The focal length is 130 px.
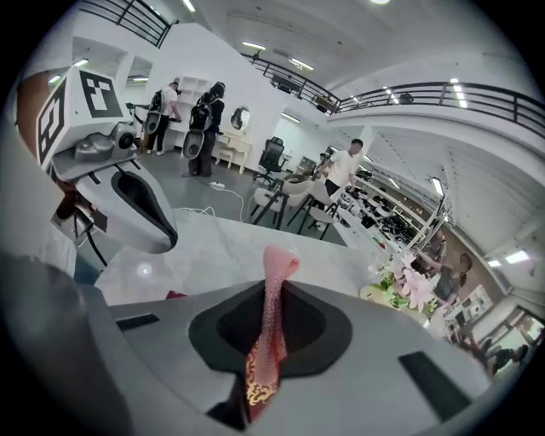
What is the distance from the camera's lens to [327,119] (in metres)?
3.82

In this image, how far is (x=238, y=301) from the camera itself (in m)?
0.06

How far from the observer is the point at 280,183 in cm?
159.4

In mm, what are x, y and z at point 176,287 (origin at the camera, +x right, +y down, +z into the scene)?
(-170, 122, 173)

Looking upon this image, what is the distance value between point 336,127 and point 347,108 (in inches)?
42.26

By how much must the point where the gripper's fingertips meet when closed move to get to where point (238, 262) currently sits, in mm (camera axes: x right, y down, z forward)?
(-76, 50, 167)

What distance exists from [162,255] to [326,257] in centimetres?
46.6

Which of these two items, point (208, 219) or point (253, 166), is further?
point (253, 166)

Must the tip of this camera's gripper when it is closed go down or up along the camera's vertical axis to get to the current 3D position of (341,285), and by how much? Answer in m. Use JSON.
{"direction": "down", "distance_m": 0.156}

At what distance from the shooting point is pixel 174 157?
2.39 m

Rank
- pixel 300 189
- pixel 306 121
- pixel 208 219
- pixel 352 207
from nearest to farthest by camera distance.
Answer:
pixel 208 219
pixel 300 189
pixel 352 207
pixel 306 121

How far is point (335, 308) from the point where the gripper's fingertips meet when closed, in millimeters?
65

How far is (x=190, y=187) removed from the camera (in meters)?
1.75

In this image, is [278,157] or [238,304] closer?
[238,304]

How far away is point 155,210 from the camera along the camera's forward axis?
0.339 feet

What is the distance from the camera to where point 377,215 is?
6.120ft

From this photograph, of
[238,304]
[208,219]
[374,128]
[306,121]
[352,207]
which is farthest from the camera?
[306,121]

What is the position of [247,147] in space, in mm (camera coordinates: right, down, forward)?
(-674, -1676, 2863)

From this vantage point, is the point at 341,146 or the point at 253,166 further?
the point at 341,146

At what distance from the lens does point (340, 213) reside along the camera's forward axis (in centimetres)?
286.2

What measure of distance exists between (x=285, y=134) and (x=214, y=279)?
16.188 feet

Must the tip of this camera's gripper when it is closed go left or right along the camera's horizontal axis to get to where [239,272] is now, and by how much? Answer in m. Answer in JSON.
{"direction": "left", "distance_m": 0.068}

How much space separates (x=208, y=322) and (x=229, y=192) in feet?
7.44

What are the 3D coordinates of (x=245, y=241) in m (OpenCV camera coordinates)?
(-0.079, 0.066, 0.336)

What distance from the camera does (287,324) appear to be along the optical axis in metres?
0.08

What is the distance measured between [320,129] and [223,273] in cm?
541.0

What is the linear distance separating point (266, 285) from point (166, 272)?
0.714ft
